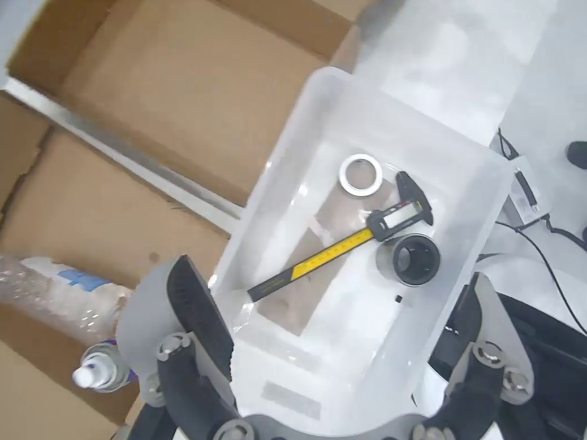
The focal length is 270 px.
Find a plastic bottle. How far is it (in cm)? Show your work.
Position in the image: (104, 370)
Opposite edges: (87, 349), (112, 391)
Size in pixels = √((112 − 87)² + (391 − 349)²) = 49 px
Physical size ≈ 4.0 cm
Distance from the camera = focal length × physical size ÷ size in pixels = 270 × 4.0 ÷ 49 = 22.0 cm
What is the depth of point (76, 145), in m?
0.310
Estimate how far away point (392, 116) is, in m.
0.244
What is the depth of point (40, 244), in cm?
31.0
